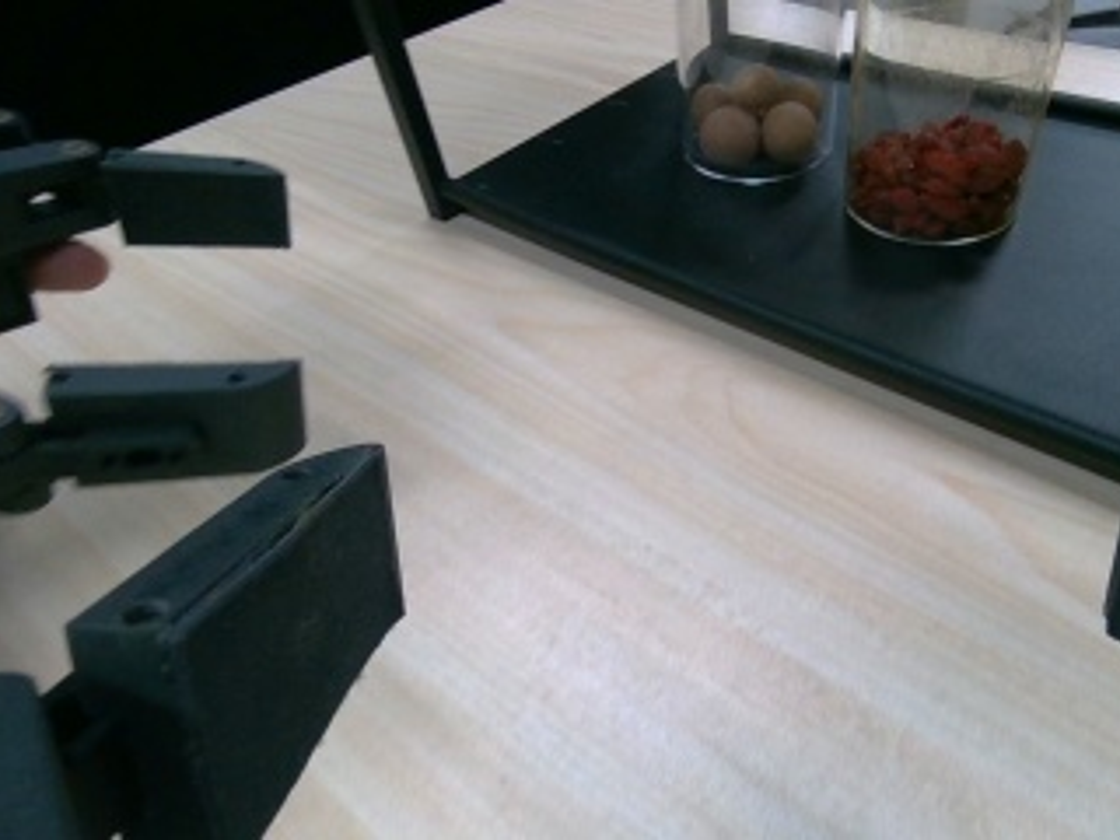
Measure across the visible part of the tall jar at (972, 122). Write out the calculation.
Physical span ≈ 6.1 cm
Edge pixels: (852, 122), (1041, 122)
Apparent span = 1041 - 852 = 189 px
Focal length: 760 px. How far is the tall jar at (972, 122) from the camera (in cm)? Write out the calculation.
Distance from the camera = focal length · physical span / apparent span = 760 · 6.1 / 189 = 24.5 cm
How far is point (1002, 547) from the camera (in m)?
0.19
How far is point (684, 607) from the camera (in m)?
0.18
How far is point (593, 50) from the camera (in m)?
0.46
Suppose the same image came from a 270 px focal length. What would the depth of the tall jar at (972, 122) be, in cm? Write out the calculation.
Distance from the camera = focal length · physical span / apparent span = 270 · 6.1 / 189 = 8.7 cm
